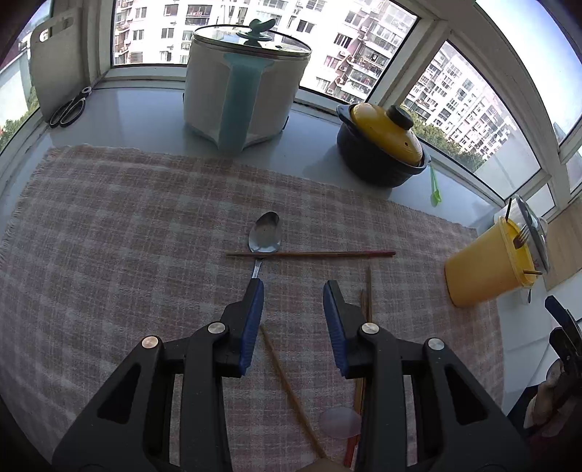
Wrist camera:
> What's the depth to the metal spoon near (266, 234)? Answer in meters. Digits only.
0.240
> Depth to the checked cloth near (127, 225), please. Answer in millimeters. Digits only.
193
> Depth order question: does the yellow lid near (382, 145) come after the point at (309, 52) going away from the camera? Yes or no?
yes
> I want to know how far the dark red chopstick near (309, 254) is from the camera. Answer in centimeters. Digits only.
24.6
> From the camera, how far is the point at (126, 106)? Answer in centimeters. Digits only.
27.8
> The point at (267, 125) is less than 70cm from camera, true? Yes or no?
yes
